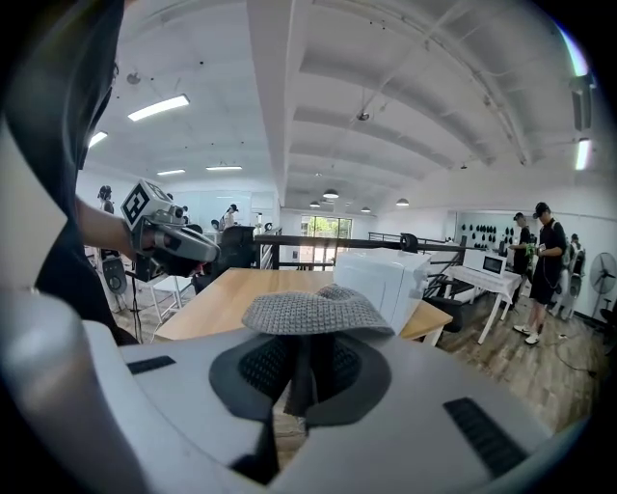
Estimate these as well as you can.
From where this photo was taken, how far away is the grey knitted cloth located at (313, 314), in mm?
I'd say 75mm.
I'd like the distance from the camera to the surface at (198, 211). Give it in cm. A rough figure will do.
I'd estimate 512cm.
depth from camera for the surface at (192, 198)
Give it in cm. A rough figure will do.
It's roughly 501cm from the lens.
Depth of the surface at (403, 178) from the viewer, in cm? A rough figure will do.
512cm.
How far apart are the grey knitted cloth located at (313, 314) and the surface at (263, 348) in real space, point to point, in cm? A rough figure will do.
roughly 3cm
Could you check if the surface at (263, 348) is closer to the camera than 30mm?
no
